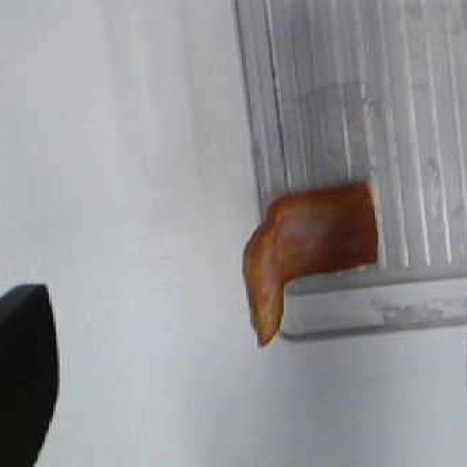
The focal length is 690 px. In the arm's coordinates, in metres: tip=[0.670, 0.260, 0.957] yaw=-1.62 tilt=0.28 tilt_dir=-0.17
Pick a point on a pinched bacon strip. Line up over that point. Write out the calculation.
Pinched bacon strip: at (315, 231)
Spot straight below the gripper: (233, 169)
Error right in the image ≈ 0.042 m
Error up in the image ≈ -0.030 m
Image right, in the arm's axes = (cos(yaw), sin(yaw)) = (cos(-1.62), sin(-1.62)) = (-0.049, -0.999)
Image up, in the arm's axes = (-sin(yaw), cos(yaw)) = (0.999, -0.049)
Move = error right × image right + error up × image up = 0.042 × (-0.049, -0.999) + (-0.030) × (0.999, -0.049) = (-0.032, -0.040) m
Target = tip + move = (0.670, 0.260) + (-0.032, -0.040) = (0.638, 0.220) m
Length of the move = √((-0.032)² + (-0.040)²) = 0.051 m
Lined up before the move (within 0.02 m)? 0.051 ≥ 0.02, so no
